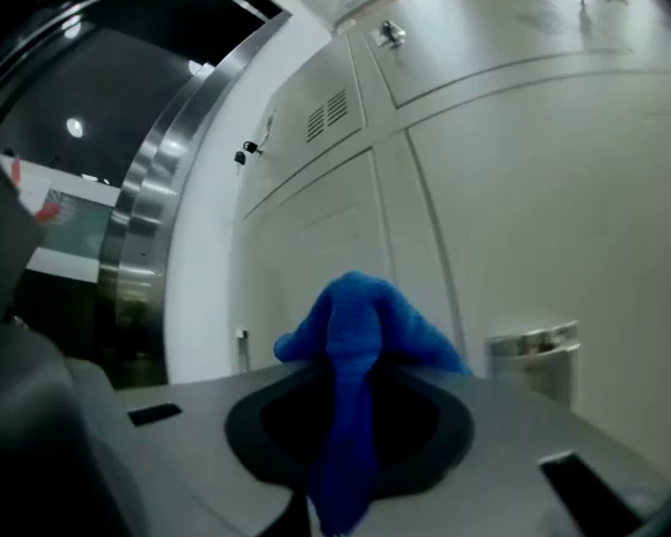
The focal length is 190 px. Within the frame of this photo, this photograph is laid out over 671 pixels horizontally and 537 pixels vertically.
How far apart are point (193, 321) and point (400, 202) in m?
0.362

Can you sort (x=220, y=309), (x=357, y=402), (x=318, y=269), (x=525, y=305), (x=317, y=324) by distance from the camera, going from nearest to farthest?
1. (x=525, y=305)
2. (x=357, y=402)
3. (x=317, y=324)
4. (x=318, y=269)
5. (x=220, y=309)

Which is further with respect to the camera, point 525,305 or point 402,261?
point 402,261

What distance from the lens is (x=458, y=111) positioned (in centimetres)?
8.9

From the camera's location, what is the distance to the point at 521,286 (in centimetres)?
6.3

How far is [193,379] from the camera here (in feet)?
0.860

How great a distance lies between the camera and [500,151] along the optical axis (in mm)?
72

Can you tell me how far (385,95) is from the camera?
0.134 meters

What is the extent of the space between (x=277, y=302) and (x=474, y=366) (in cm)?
17.9

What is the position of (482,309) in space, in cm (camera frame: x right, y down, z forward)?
(7.1, 2.1, 7.5)

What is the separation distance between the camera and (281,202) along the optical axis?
0.220 meters

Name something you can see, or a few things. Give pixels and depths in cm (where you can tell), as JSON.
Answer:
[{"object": "door", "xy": [575, 198]}, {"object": "cloth", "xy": [359, 327], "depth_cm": 9.2}]

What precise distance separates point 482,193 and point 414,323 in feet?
0.265

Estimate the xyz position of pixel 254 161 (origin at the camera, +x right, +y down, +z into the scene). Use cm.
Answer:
(-17.0, -21.7, 33.9)

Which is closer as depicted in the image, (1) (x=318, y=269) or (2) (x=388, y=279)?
(2) (x=388, y=279)

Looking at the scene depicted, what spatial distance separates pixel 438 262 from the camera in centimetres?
9.3

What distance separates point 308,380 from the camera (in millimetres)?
74

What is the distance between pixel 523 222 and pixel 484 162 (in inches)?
1.63
